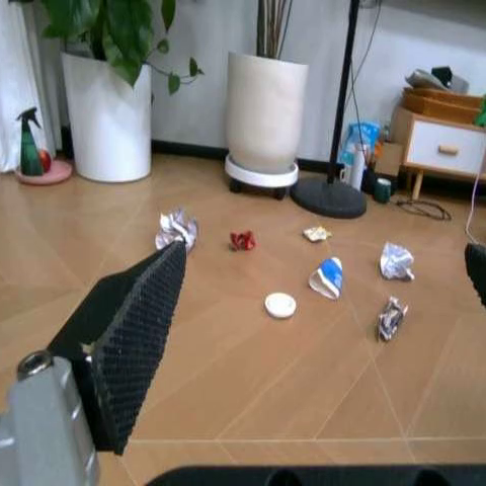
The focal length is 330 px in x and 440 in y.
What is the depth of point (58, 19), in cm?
116.3
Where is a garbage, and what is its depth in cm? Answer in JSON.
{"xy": [396, 260], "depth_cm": 122.4}
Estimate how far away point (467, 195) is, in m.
2.25
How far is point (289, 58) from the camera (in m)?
1.97
